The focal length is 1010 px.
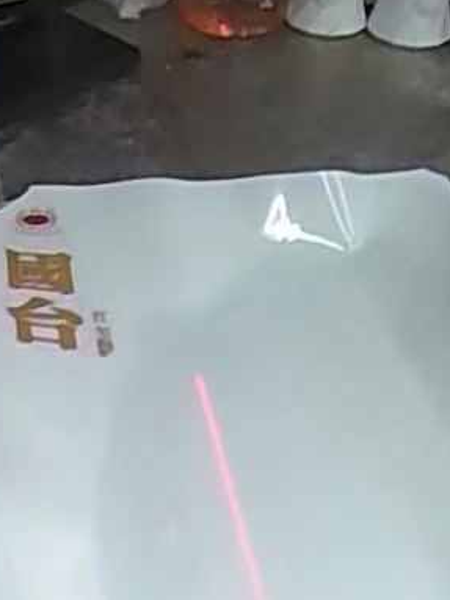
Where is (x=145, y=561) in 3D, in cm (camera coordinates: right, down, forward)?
(-2.9, 9.3, 37.0)

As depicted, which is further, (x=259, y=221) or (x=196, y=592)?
(x=259, y=221)

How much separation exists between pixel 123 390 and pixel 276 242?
0.120 meters

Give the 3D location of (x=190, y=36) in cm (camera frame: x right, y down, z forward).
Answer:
(-2.4, -18.3, 69.2)

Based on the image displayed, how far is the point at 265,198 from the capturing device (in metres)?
0.515

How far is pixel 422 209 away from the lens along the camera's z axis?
20.63 inches

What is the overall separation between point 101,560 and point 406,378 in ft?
0.536

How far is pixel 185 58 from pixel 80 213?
0.212 m

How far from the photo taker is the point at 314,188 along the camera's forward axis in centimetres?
51.8

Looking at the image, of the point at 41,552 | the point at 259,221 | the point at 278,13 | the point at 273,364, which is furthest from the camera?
the point at 278,13

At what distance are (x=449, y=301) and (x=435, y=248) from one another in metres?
0.035

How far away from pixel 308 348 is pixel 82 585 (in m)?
0.158

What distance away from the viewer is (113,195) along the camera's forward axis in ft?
1.664

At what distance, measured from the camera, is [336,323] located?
474mm

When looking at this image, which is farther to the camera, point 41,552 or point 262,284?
point 262,284

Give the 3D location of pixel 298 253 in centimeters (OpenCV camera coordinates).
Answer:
(3.7, -2.4, 50.8)

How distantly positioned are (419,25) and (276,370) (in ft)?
1.172

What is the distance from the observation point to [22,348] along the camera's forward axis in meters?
0.433

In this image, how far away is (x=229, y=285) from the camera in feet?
1.582

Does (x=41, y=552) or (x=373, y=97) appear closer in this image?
(x=41, y=552)

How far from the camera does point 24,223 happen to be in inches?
19.09

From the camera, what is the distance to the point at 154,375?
44.9 centimetres

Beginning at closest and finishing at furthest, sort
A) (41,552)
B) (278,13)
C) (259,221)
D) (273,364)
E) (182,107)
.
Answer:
(41,552) → (273,364) → (259,221) → (182,107) → (278,13)
